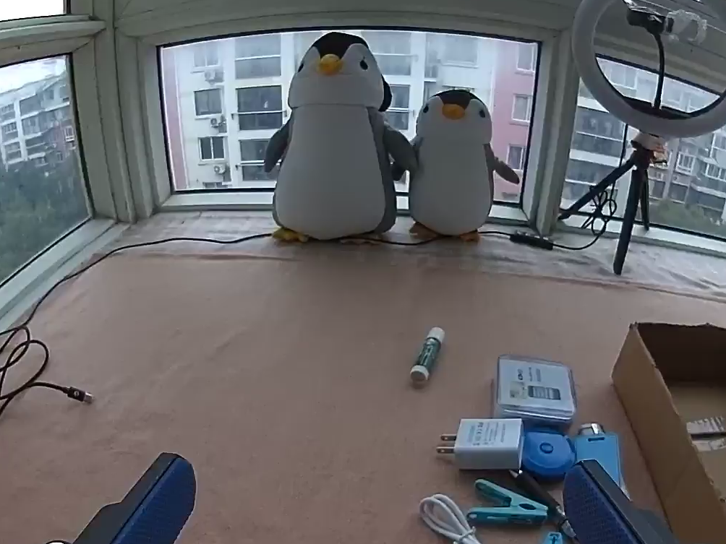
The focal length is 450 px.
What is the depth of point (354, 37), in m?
0.508
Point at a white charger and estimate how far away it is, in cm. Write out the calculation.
Position in the image: (487, 441)
Edge pixels: (479, 470), (480, 418)
Apparent size = √((480 − 479)² + (470 − 418)²) = 52 px
Real size ≈ 3.8 cm
Distance = focal length × real size / apparent size = 450 × 3.8 / 52 = 32.9 cm
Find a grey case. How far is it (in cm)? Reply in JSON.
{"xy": [534, 389], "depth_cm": 35.3}
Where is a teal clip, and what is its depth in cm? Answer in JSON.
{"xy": [505, 503], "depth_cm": 28.3}
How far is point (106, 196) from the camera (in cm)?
66.0
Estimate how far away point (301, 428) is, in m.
0.344
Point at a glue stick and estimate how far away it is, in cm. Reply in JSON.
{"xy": [426, 355], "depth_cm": 40.1}
